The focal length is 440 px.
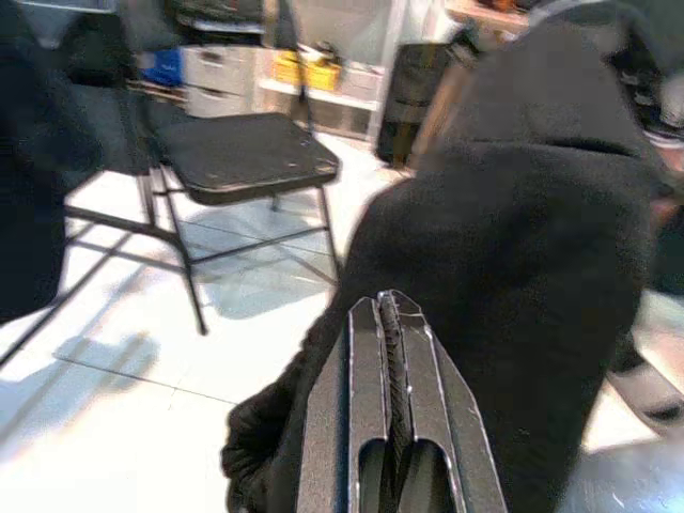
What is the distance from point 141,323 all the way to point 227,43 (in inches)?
26.35

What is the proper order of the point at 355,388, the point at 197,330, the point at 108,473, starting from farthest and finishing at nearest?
the point at 197,330, the point at 108,473, the point at 355,388

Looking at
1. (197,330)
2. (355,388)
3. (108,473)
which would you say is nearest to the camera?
(355,388)

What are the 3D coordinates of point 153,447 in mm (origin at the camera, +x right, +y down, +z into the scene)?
(-359, 361, 808)

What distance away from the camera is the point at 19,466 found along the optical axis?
2.497 ft

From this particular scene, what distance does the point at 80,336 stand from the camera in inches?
38.01

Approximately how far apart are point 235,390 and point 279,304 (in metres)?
0.268

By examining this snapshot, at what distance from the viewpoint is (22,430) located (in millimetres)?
804

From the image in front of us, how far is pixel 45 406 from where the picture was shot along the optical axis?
0.841 metres

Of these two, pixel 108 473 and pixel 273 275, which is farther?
pixel 273 275

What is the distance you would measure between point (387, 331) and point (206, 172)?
33.03 inches

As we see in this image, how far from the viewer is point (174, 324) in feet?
3.357

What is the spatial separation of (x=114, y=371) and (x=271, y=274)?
0.450 m

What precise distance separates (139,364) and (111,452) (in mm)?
188

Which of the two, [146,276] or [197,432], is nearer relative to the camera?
[197,432]

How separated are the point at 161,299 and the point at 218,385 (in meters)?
0.294

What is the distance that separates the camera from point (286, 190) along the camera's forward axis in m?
0.906

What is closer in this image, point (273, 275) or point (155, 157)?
point (155, 157)

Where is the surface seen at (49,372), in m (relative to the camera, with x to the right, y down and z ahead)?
(-0.612, 0.244, 0.893)

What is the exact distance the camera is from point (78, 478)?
0.758 m

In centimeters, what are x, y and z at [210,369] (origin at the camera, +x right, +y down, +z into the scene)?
(-29.4, 25.0, 94.6)

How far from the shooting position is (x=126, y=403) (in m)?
0.864

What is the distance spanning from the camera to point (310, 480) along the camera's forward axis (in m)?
0.061
